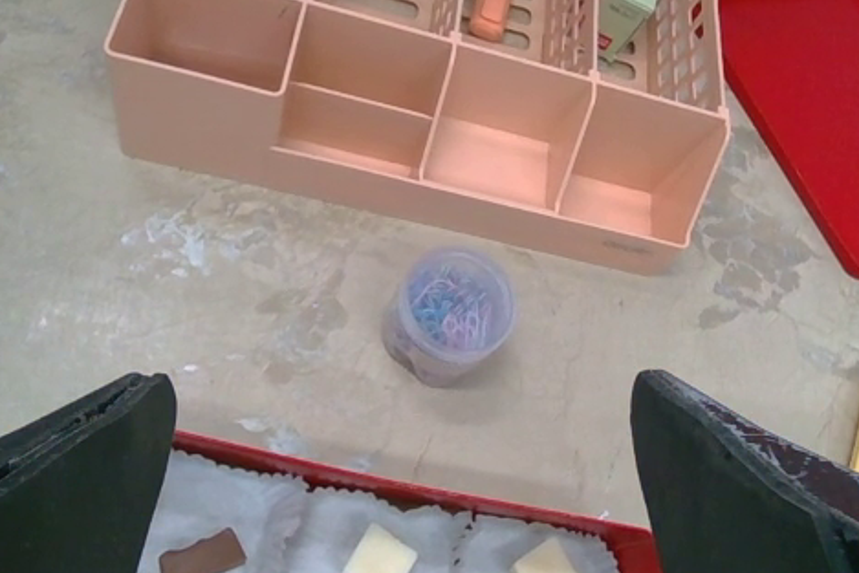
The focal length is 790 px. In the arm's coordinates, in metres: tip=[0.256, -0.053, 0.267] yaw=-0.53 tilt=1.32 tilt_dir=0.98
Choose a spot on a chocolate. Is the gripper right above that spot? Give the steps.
Chocolate: pixel (187, 564)
Where the gripper would land: (288, 551)
Gap right in the picture ≈ -0.043 m
Gap up in the picture ≈ -0.008 m
Picture right, in the arm's axes = (cos(yaw), sin(yaw)) = (cos(-0.53), sin(-0.53)) = (0.863, -0.506)
Picture up, in the arm's axes = (-sin(yaw), cos(yaw)) = (0.506, 0.863)
Move = gap right × picture right + gap up × picture up = -0.043 × (0.863, -0.506) + (-0.008) × (0.506, 0.863) = (-0.041, 0.015) m
Goal = tip + move = (0.256, -0.053) + (-0.041, 0.015) = (0.215, -0.038) m
Distance to move = √((-0.041)² + 0.015²) = 0.044 m
Lined up (within 0.02 m)? 0.044 ≥ 0.02, so no
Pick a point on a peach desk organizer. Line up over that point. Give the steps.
Peach desk organizer: pixel (328, 94)
Where the gripper would land: (288, 551)
Gap right in the picture ≈ -0.003 m
Gap up in the picture ≈ 0.221 m
Picture right, in the arm's axes = (cos(yaw), sin(yaw)) = (cos(-0.53), sin(-0.53)) = (0.863, -0.506)
Picture up, in the arm's axes = (-sin(yaw), cos(yaw)) = (0.506, 0.863)
Move = gap right × picture right + gap up × picture up = -0.003 × (0.863, -0.506) + 0.221 × (0.506, 0.863) = (0.109, 0.192) m
Goal = tip + move = (0.256, -0.053) + (0.109, 0.192) = (0.365, 0.139) m
Distance to move = √(0.109² + 0.192²) = 0.221 m
Lined up already (within 0.02 m)? 0.221 ≥ 0.02, so no
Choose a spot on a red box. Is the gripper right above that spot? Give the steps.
Red box: pixel (630, 540)
Where the gripper would land: (288, 551)
Gap right in the picture ≈ 0.159 m
Gap up in the picture ≈ 0.007 m
Picture right, in the arm's axes = (cos(yaw), sin(yaw)) = (cos(-0.53), sin(-0.53)) = (0.863, -0.506)
Picture up, in the arm's axes = (-sin(yaw), cos(yaw)) = (0.506, 0.863)
Move = gap right × picture right + gap up × picture up = 0.159 × (0.863, -0.506) + 0.007 × (0.506, 0.863) = (0.141, -0.074) m
Goal = tip + move = (0.256, -0.053) + (0.141, -0.074) = (0.397, -0.127) m
Distance to move = √(0.141² + (-0.074)²) = 0.159 m
Lined up (within 0.02 m)? 0.159 ≥ 0.02, so no
